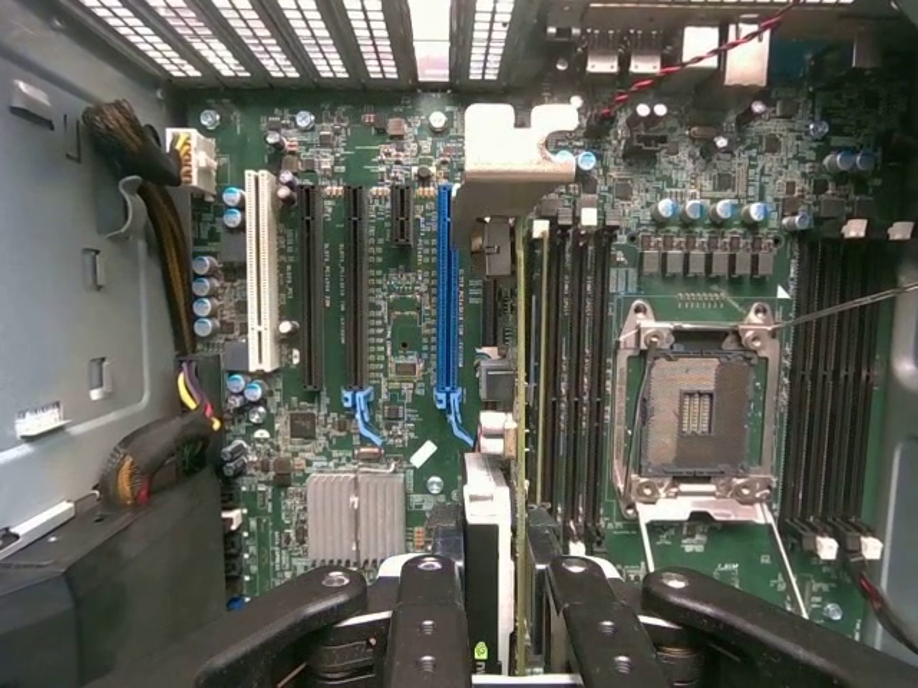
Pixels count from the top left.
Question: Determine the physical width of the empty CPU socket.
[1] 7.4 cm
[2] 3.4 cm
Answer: 1

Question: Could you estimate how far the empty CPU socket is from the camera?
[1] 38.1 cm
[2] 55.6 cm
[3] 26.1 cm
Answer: 3

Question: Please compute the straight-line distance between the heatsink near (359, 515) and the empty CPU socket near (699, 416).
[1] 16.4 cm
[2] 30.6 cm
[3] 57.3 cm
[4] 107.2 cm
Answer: 1

